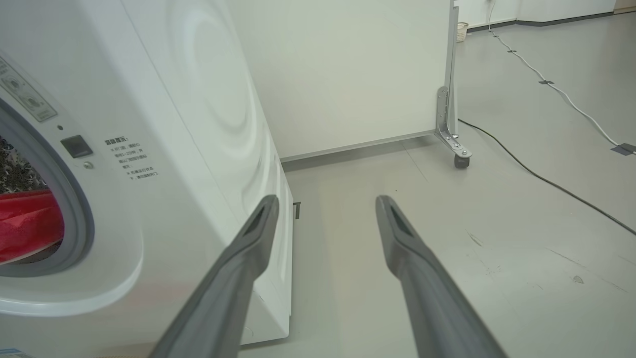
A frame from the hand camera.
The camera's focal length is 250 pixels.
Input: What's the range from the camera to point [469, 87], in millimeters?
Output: 1485mm
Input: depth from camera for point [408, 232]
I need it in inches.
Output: 3.6in
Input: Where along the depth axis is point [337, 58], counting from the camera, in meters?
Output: 0.817m
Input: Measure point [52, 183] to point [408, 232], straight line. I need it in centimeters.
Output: 37.2cm
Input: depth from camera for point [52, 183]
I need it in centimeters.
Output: 26.5cm
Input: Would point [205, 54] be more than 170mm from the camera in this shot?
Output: yes
